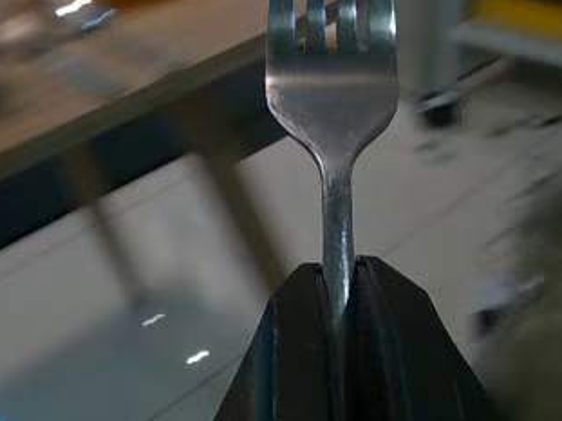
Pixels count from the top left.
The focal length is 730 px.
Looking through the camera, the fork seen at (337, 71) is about 0.130 m away.
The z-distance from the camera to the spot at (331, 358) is 0.091 m.
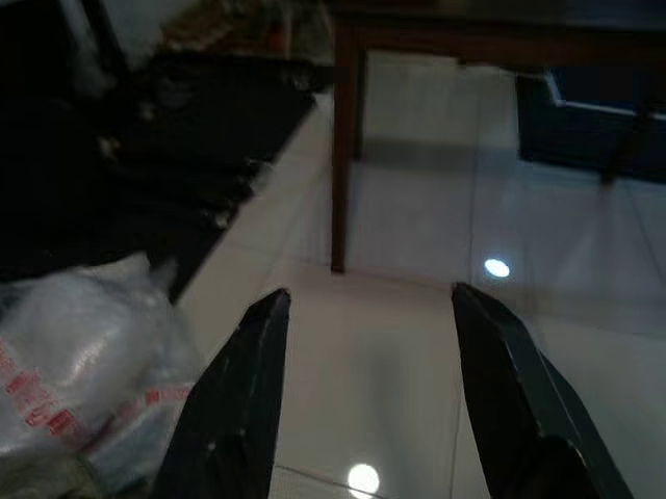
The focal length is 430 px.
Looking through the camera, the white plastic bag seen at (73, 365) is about 0.693 m away.
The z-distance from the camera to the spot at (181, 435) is 0.069 m.
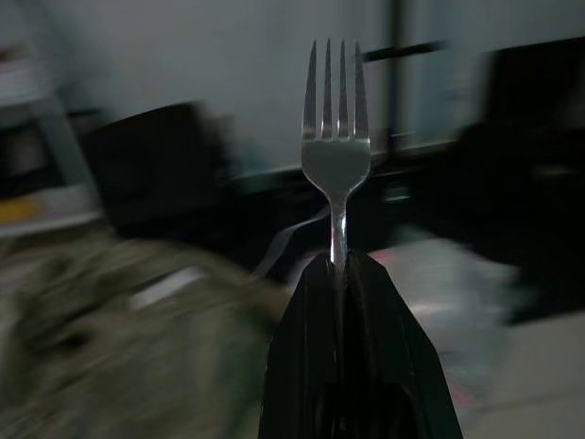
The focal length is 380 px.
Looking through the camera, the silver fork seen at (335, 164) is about 0.119 m away.
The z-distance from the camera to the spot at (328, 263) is 0.093 m.
